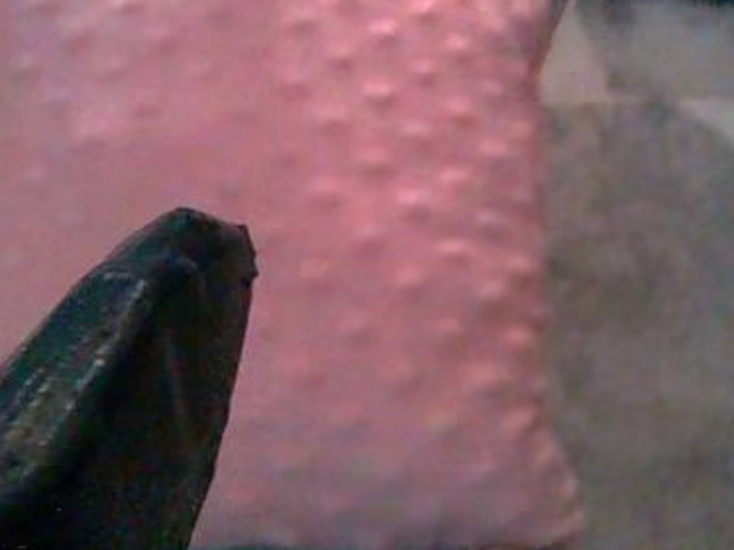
Point 299,99 is at a depth of 0.238 meters.
Point 40,22 is at a depth of 0.254 meters.
Point 177,22 is at a depth of 0.250 meters.
